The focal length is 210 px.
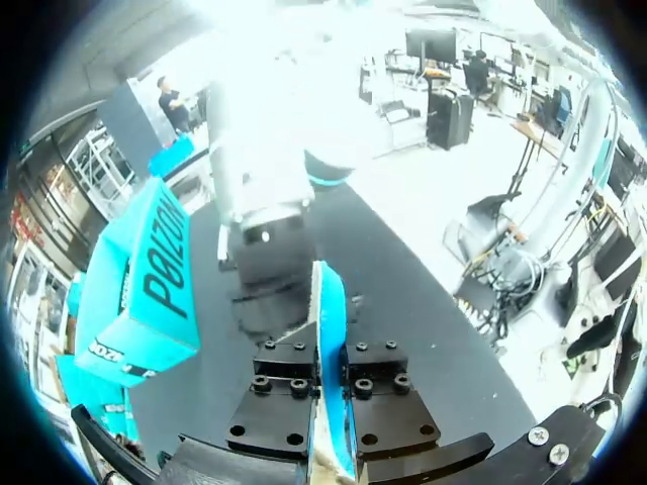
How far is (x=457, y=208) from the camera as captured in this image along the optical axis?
1315mm

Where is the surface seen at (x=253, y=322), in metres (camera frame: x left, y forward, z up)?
(0.117, 0.300, -0.114)

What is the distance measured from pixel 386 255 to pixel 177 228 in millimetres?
453

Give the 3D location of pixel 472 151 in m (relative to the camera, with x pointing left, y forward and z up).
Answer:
(-1.534, 1.739, 1.045)

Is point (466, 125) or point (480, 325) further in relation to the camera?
point (466, 125)

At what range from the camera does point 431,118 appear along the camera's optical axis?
162.7cm

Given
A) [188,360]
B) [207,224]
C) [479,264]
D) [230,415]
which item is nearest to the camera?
[230,415]

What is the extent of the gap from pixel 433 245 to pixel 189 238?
1.218 meters

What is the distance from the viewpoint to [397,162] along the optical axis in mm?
1721

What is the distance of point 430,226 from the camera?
1.263m

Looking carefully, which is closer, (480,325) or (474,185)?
(480,325)

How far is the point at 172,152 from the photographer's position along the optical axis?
0.908 metres

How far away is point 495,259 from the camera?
731 mm

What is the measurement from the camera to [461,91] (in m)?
1.351

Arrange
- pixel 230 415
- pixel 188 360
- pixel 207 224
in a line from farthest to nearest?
pixel 207 224
pixel 188 360
pixel 230 415

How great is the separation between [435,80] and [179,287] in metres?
2.450

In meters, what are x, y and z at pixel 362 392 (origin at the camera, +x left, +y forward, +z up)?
(-0.012, 0.063, -0.051)

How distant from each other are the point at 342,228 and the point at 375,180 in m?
1.373

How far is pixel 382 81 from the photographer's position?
147.2 centimetres

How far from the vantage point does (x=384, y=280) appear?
304mm

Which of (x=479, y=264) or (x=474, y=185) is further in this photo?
(x=474, y=185)

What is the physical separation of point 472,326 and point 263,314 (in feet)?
1.012

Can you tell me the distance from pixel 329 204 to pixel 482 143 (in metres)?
2.557
